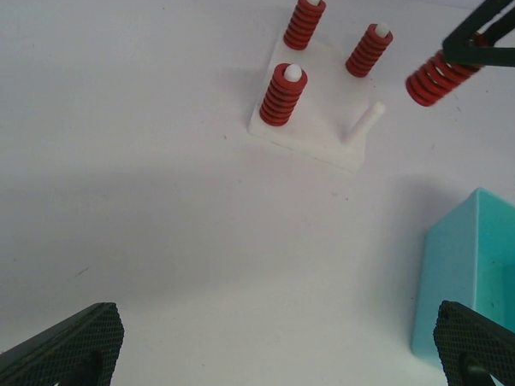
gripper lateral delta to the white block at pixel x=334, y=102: right by 0.07 m
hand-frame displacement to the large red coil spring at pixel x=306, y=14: right by 0.03 m / up by 0.10 m / forward by 0.32 m
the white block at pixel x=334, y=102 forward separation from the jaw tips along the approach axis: 0.30 m
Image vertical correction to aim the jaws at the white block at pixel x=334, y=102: up
